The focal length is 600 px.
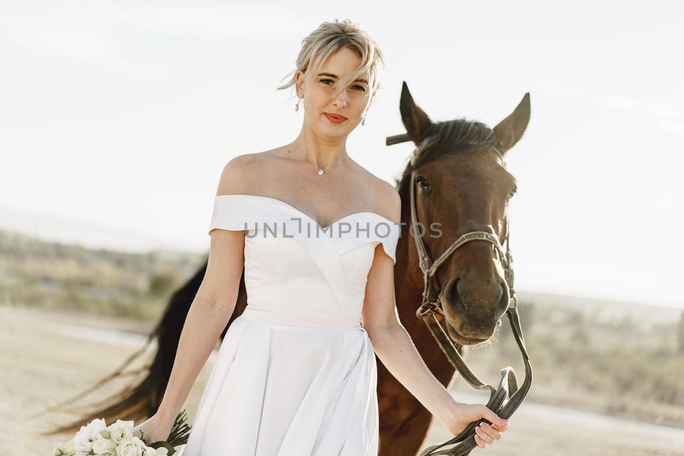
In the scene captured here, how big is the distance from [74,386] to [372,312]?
7.32 meters

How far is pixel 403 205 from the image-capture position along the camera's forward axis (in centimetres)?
299

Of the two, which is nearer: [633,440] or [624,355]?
[633,440]

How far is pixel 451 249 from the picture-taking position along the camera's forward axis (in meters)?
2.45

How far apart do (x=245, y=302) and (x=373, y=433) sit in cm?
120

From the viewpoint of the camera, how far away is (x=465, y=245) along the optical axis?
244cm

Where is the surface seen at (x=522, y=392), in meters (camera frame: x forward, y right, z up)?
(2.16, 0.65, -0.59)

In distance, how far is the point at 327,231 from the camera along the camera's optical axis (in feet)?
6.52

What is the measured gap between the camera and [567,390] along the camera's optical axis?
37.3 ft

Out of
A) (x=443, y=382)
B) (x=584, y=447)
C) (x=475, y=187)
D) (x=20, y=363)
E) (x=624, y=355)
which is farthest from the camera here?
(x=624, y=355)

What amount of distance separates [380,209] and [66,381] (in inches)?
307

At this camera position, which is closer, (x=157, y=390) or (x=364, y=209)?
(x=364, y=209)

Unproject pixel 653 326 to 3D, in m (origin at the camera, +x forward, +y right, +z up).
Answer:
(19.42, 10.08, -3.20)

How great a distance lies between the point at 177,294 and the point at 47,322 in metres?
12.0

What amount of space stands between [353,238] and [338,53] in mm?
639

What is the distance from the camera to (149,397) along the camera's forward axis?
11.4 feet

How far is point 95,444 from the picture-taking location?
174 centimetres

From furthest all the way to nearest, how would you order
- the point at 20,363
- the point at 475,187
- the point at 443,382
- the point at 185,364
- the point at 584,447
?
the point at 20,363
the point at 584,447
the point at 443,382
the point at 475,187
the point at 185,364

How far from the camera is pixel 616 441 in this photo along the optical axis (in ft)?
24.0

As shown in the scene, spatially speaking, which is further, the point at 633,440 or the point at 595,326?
the point at 595,326

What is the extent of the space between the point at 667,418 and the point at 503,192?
8.29m

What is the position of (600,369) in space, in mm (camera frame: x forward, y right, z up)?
(13165, 5670, -3093)

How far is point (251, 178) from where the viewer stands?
203 centimetres
